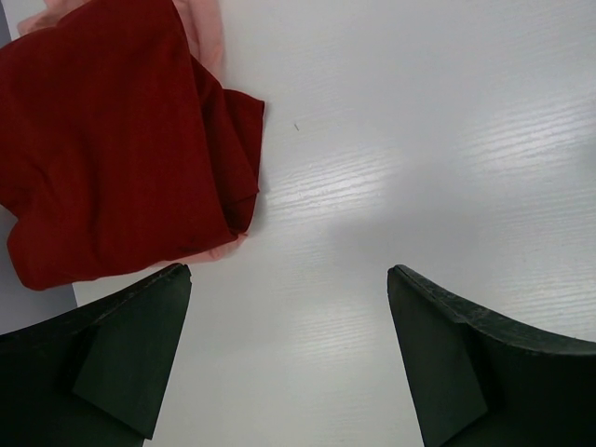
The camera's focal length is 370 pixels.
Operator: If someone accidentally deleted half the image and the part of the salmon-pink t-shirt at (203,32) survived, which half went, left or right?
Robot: Right
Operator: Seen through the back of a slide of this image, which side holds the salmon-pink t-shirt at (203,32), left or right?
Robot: Right
